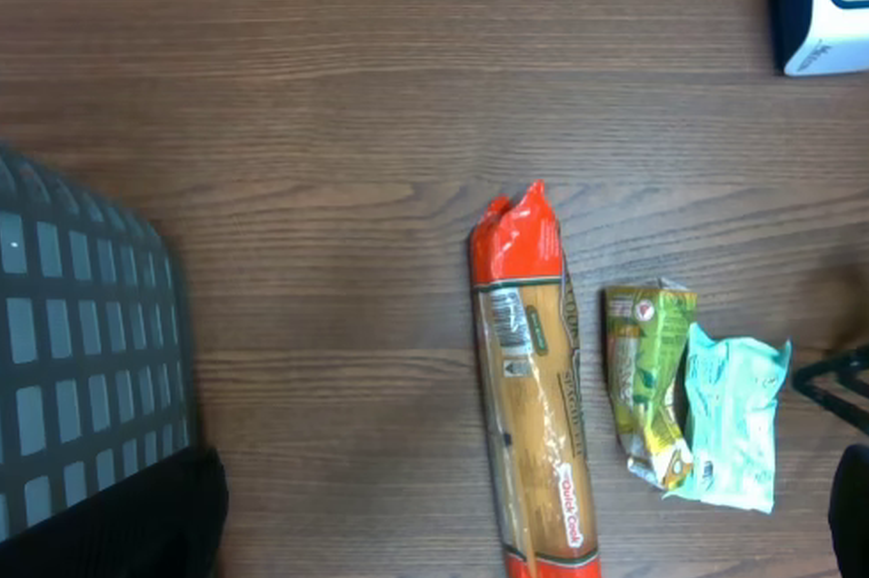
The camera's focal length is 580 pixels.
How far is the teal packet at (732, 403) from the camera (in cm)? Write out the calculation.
True size ~ 11.8 cm
Endpoints: (719, 504), (741, 339)
Size in pixels = sqrt((741 - 719)**2 + (504 - 339)**2) = 166 px
Depth = focal length * true size / size in pixels = 580 * 11.8 / 166 = 41.2 cm
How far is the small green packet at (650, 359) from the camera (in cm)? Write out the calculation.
True size ~ 13.1 cm
Endpoints: (650, 286), (650, 483)
Size in pixels = 483 - 286 = 197 px
Depth = focal length * true size / size in pixels = 580 * 13.1 / 197 = 38.6 cm
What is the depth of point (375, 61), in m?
0.44
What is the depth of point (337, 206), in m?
0.43
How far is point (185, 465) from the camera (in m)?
0.09
